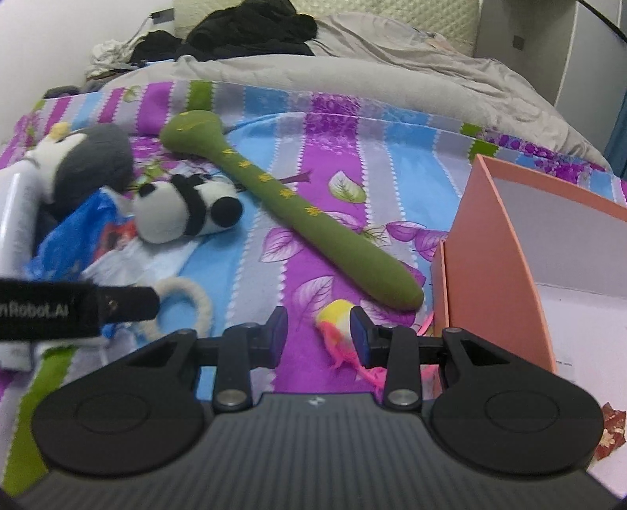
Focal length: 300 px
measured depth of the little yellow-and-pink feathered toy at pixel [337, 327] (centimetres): 19.1
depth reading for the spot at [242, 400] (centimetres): 6.3
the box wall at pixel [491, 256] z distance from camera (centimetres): 13.6
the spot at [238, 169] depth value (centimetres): 31.3
